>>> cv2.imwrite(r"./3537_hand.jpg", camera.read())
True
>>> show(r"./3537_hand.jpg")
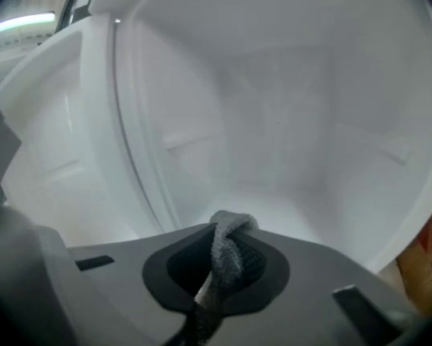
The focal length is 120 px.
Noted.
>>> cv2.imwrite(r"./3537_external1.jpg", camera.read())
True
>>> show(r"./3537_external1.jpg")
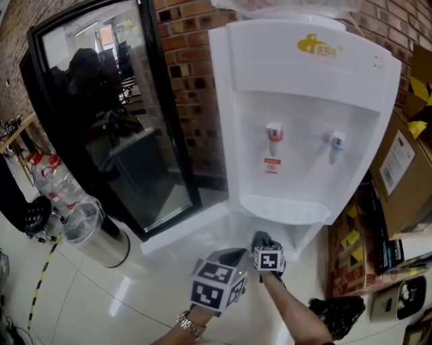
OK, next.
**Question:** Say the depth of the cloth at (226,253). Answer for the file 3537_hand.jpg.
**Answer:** 6 centimeters.

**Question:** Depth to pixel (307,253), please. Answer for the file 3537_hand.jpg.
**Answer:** 4 centimeters.

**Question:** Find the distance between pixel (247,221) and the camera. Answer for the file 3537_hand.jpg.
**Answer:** 7 centimeters.

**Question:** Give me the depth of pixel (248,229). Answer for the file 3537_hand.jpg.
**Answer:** 7 centimeters.

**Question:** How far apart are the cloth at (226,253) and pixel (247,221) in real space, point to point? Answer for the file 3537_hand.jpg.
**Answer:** 2 centimeters.

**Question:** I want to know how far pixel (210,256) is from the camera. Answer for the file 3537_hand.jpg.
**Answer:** 7 centimeters.

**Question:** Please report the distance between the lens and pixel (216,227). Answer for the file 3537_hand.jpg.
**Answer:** 7 centimeters.

